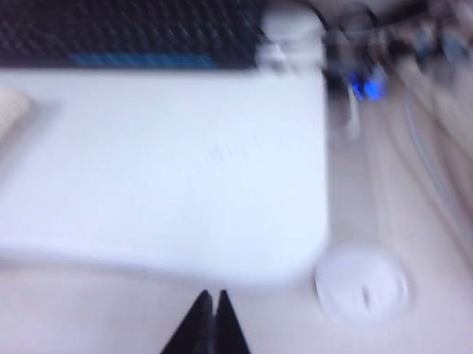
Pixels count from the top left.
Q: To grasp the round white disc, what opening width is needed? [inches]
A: 2.8
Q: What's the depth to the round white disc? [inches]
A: 12.6
